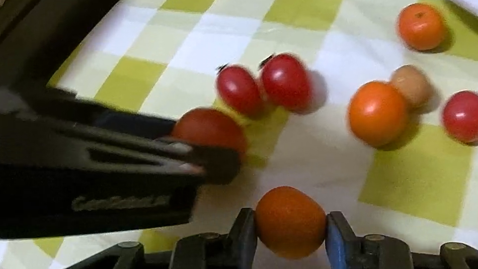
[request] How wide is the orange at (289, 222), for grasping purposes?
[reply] 1.1 inches.
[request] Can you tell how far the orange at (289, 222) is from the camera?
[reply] 5.3 inches.
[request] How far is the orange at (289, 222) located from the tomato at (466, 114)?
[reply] 4.6 inches.
